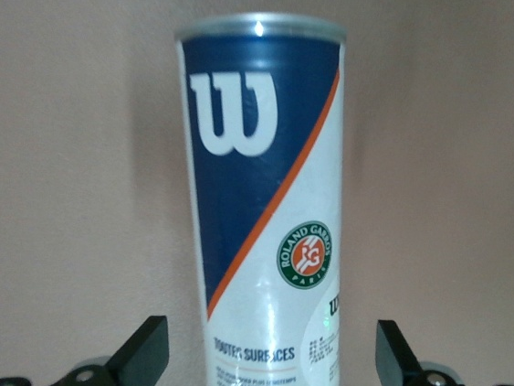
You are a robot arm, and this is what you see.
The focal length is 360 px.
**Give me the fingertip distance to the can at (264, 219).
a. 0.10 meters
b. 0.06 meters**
b

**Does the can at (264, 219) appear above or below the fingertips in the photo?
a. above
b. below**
a

